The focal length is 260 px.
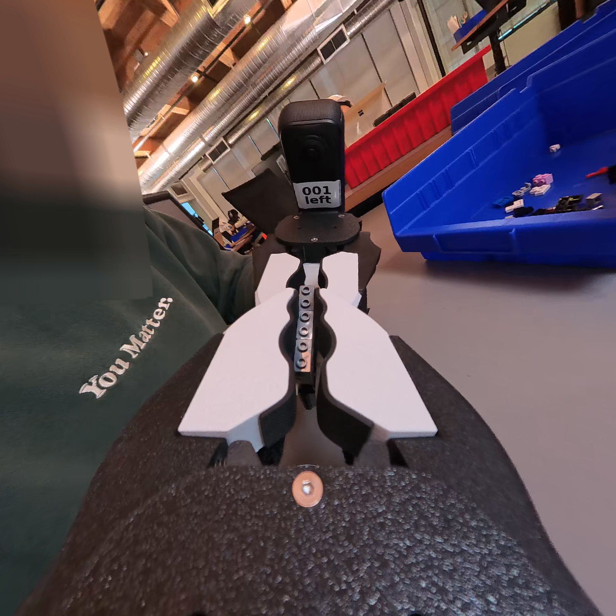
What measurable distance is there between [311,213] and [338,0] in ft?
21.527

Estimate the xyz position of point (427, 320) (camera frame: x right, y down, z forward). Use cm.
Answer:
(11.5, 1.2, 24.8)

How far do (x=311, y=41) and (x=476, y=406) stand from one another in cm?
670.9

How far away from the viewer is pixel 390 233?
48.7 centimetres

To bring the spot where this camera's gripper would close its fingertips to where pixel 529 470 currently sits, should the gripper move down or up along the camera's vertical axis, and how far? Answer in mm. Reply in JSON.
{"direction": "down", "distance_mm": 87}

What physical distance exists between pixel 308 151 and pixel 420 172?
20.1cm

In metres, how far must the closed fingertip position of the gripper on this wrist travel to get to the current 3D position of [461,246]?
0.190

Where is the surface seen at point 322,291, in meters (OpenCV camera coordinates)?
(0.007, -0.008, 0.122)

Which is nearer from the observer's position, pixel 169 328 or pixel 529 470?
pixel 529 470

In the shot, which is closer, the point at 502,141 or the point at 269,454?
the point at 269,454

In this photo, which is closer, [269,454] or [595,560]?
[595,560]

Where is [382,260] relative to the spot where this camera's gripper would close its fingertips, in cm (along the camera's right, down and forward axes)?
(12.1, -6.8, 27.2)

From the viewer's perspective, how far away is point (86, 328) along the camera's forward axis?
216 millimetres

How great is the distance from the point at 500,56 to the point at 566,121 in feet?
12.279

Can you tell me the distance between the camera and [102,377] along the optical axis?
209 millimetres

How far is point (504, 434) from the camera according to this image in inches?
5.60

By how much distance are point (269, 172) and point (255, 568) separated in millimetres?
1540

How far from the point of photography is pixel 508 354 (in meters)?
0.177

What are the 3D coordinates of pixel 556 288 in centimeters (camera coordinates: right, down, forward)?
(18.7, -1.5, 19.4)

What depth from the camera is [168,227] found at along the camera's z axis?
0.369 meters

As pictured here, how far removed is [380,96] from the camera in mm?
1184

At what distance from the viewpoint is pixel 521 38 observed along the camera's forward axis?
3.975 meters

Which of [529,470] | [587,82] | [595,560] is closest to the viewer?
[595,560]

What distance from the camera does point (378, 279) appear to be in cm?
37.2

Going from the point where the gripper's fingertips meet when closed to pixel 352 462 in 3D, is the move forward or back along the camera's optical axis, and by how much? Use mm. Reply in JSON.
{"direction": "forward", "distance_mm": 32}

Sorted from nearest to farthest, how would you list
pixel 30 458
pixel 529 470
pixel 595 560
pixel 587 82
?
pixel 595 560
pixel 529 470
pixel 30 458
pixel 587 82

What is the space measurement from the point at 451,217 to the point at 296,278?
267 millimetres
